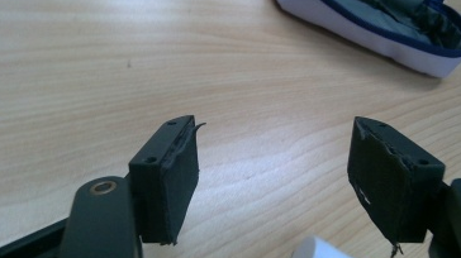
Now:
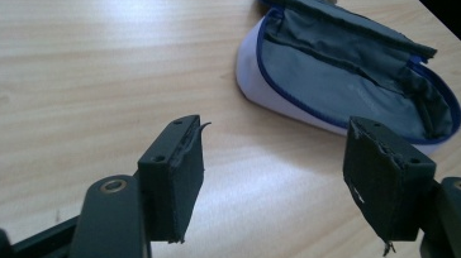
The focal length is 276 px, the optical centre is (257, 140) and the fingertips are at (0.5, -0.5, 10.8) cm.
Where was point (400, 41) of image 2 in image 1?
out of view
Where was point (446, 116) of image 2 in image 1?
[460, 43]
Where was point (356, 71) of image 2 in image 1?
[377, 6]
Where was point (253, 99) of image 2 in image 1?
[288, 9]
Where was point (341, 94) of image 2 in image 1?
[363, 20]
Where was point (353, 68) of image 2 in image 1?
[374, 4]
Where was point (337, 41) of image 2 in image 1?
out of view
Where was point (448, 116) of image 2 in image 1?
out of view
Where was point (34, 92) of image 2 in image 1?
out of view
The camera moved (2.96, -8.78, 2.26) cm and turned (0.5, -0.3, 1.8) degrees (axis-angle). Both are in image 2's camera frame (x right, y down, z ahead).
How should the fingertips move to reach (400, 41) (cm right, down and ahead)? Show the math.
Same point in image 1: out of view, so can't triangulate
Depth ≈ 30.1 cm
Right of the camera ≈ 15.8 cm
Down from the camera ≈ -11.0 cm
Offset = (right, down, depth) - fingertips = (15.8, -11.0, 30.1) - (0.5, -0.5, 10.8) = (15.3, -10.5, 19.3) cm
Between the fingers? no
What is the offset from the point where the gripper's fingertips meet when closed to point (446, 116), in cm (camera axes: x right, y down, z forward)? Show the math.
Same point in image 1: (460, 43)
Lens distortion: small
With the camera's turn undone = (460, 43) rotated by (-0.5, 0.3, -1.8) degrees = (458, 39)
Parallax in y = 39 - 116 = -77 px
Pixels from centre = 39 - 140 = -101 px
Depth = (focal length * move down - pixels from centre * move ahead) / parallax = (276 * (-8.78) - (-101) * 2.26) / (-77) = (-2423.28 - (-228.26)) / (-77) = -2195.02 / (-77) = 28.5 cm
Right of the camera ≈ 19.8 cm
Down from the camera ≈ -2.5 cm
Offset = (right, down, depth) - fingertips = (19.8, -2.5, 28.5) - (0.5, -0.5, 10.8) = (19.3, -2.0, 17.7) cm
Between the fingers? no
